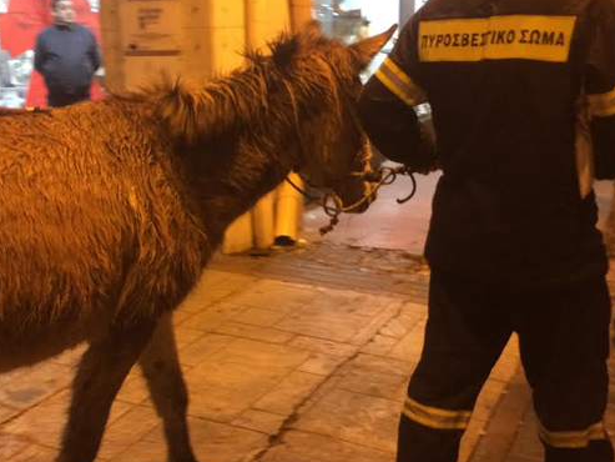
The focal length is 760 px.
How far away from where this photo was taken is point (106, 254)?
7.98 ft

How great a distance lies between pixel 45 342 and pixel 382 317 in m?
3.24

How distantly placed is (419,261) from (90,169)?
14.9 feet

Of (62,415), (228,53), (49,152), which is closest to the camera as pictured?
(49,152)

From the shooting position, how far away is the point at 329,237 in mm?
7390

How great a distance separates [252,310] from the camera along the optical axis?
5.47 metres

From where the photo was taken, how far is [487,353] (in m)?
2.74

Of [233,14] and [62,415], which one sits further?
[233,14]

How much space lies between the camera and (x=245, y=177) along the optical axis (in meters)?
2.76

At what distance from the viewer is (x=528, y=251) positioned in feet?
8.30

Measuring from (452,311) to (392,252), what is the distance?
13.8 feet

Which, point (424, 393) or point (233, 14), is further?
point (233, 14)

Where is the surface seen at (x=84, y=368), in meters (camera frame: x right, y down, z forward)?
(-0.80, 0.50, 2.72)

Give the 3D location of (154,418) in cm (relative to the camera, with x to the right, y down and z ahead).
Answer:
(-80, 98, 394)

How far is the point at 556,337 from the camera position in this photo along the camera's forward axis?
271 centimetres

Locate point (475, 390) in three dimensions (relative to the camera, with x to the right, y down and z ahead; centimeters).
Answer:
(61, 58, 278)

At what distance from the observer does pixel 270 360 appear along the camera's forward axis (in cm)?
465

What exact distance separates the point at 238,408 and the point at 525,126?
231 centimetres

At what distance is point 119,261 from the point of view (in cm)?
247

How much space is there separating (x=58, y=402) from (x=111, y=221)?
2.02 meters

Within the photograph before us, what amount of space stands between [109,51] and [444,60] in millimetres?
4972

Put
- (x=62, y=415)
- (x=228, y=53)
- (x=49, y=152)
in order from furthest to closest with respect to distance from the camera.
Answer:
(x=228, y=53)
(x=62, y=415)
(x=49, y=152)

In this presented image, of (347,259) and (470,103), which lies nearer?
(470,103)
